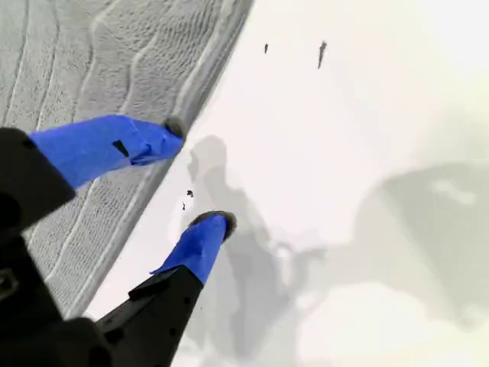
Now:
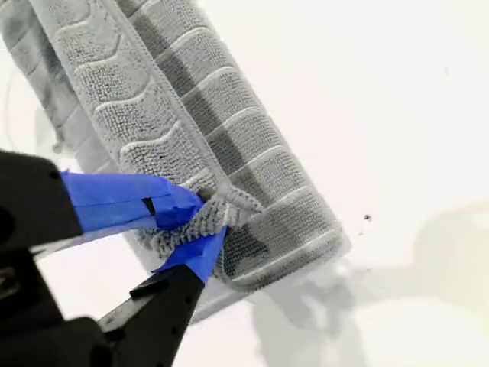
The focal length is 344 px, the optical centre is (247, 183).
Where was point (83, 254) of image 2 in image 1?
out of view
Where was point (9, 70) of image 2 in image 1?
out of view
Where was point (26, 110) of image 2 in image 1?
out of view
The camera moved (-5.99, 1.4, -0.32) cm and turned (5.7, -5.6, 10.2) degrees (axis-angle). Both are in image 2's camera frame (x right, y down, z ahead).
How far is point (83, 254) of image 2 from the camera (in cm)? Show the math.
In image 1: out of view, so can't triangulate
Depth ≈ 30.5 cm
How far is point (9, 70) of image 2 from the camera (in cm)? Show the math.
In image 1: out of view, so can't triangulate
Depth ≈ 32.5 cm
